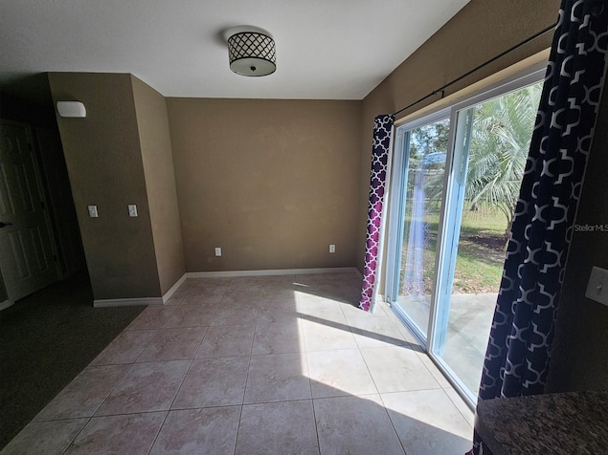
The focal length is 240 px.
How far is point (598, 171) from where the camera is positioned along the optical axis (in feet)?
2.79

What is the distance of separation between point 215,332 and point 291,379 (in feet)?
3.19

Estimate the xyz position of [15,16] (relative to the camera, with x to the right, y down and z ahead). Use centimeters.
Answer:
(-177, -130, 150)

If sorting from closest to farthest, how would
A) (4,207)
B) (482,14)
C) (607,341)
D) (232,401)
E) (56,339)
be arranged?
(607,341)
(482,14)
(232,401)
(56,339)
(4,207)

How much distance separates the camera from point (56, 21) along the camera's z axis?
1.56 meters

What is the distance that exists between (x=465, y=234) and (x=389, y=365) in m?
1.18

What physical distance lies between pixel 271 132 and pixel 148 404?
307cm

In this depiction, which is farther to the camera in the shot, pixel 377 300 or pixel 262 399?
pixel 377 300

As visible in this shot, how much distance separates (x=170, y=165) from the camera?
3.26 m

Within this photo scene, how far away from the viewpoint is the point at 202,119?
324cm

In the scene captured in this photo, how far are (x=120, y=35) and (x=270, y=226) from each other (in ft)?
8.00

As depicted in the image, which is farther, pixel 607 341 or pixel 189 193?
pixel 189 193

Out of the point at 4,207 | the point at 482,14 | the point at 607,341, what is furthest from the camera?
the point at 4,207

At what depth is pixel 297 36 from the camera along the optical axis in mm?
1781

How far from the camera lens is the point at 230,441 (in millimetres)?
1417

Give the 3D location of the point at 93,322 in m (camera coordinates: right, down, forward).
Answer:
(-2.21, 1.00, 2.56)

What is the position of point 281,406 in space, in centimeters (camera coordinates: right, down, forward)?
(-15, 119, 162)

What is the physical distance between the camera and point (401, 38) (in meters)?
1.80

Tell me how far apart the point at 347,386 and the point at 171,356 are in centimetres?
148

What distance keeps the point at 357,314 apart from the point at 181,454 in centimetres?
189

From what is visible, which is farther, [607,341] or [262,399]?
[262,399]

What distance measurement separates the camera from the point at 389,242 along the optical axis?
2.80 meters

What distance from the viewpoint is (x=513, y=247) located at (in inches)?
41.5
